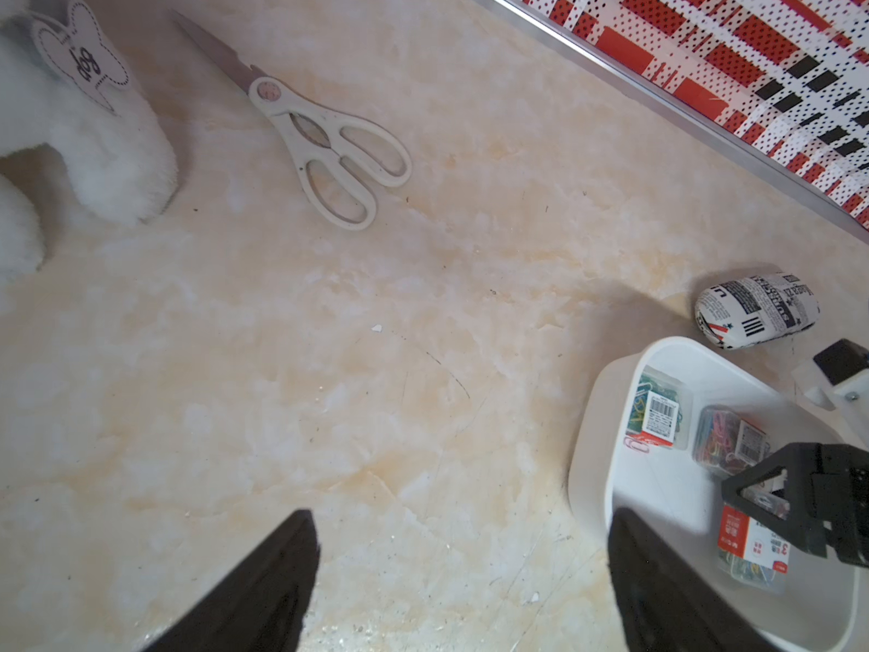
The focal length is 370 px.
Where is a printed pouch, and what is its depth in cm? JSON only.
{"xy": [755, 310], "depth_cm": 35.0}
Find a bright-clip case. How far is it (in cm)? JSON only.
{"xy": [726, 443], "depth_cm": 33.3}
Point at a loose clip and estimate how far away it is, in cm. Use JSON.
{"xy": [638, 447], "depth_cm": 32.2}
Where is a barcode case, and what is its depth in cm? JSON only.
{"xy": [657, 414], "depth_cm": 30.4}
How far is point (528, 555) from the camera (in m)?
0.28
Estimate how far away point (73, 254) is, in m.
0.23
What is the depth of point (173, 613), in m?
0.21
